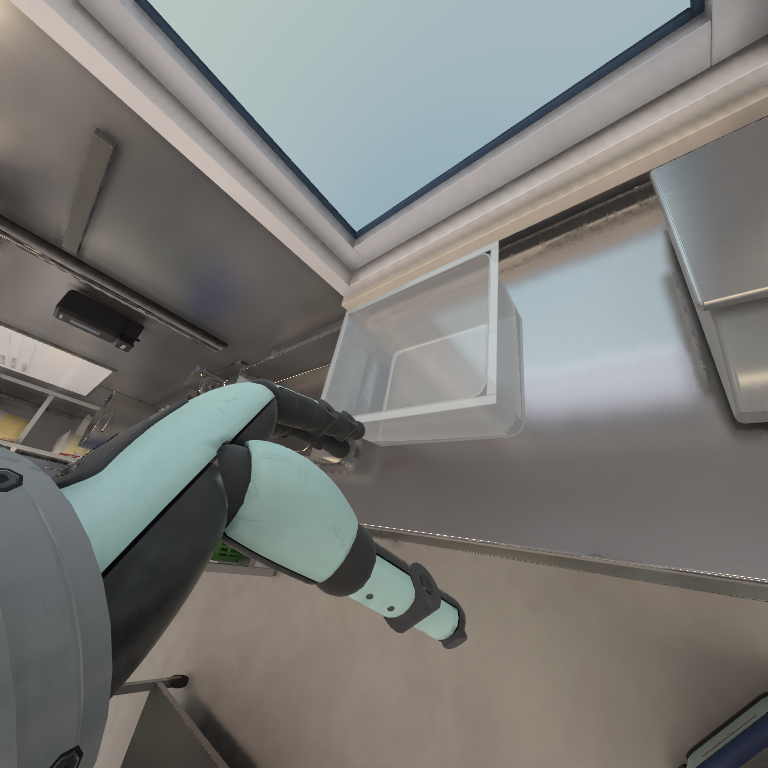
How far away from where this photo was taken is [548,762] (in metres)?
0.904

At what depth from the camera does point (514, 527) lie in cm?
41.4

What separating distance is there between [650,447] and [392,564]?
0.405m

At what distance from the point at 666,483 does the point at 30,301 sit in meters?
1.963

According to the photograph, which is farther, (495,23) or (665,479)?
(495,23)

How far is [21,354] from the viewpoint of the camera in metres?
1.754

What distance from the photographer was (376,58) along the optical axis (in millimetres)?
510

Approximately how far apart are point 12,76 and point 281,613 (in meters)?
2.202

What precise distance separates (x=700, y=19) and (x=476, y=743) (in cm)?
173.2

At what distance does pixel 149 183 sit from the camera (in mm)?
696

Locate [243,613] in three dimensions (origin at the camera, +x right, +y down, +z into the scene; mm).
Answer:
(-875, 1429, 1982)

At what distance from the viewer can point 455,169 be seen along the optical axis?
62.3 cm

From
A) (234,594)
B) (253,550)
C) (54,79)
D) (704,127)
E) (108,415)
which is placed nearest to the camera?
(253,550)

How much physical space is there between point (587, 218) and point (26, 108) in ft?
3.486

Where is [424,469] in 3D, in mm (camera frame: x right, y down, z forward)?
(69, 146, 543)

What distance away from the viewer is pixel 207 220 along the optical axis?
75.6 cm

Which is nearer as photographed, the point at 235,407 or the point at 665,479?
the point at 235,407

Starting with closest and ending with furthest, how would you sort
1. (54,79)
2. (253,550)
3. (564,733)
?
(253,550), (54,79), (564,733)

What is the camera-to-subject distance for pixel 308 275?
0.858 meters

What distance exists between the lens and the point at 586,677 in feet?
3.060

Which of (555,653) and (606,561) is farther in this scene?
(555,653)

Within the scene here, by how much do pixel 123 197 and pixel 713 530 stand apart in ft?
3.834

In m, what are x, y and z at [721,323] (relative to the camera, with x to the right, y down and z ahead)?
(0.323, -0.058, 0.305)
